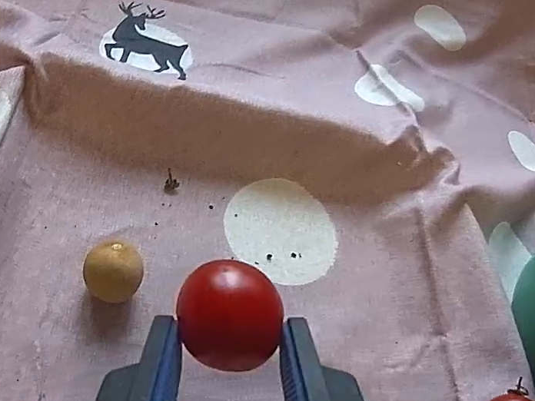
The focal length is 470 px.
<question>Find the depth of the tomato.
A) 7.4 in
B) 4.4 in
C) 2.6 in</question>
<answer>B</answer>
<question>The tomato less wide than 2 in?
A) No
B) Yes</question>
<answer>B</answer>
